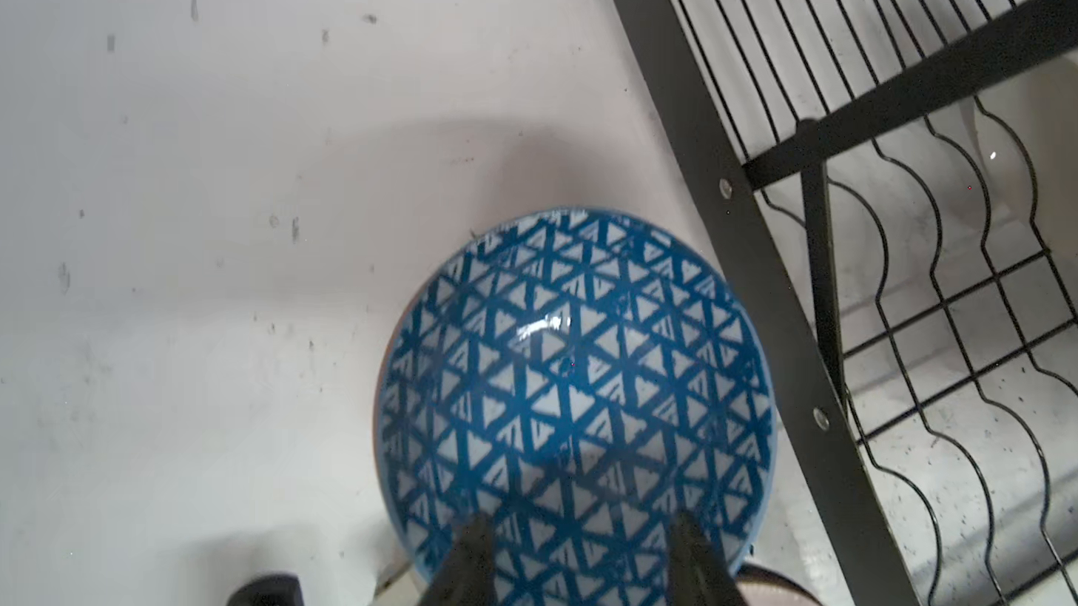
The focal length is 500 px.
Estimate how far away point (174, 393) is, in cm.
22.3
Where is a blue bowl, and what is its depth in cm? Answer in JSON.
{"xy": [573, 381], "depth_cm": 17.5}
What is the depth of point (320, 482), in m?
0.225
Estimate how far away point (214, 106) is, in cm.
24.4
